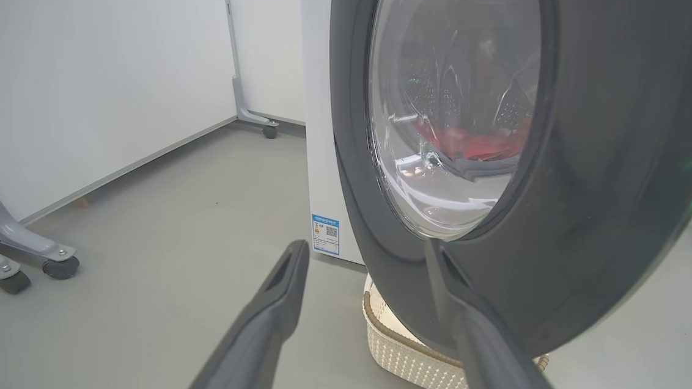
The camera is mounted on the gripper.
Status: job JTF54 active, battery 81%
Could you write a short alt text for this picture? Two dark gripper fingers reach toward a front-loading washing machine in a room with a grey floor.
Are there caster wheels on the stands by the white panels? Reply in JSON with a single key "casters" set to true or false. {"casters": true}
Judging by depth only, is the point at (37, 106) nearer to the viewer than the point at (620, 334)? No.
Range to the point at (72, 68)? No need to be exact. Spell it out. Seven hundred twenty-four millimetres.
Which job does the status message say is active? The active job is JTF54.
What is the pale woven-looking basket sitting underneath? The basket is on the floor beneath the open round door of the washing machine.
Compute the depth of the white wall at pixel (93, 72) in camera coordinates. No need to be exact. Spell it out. Seven hundred sixty-seven millimetres.
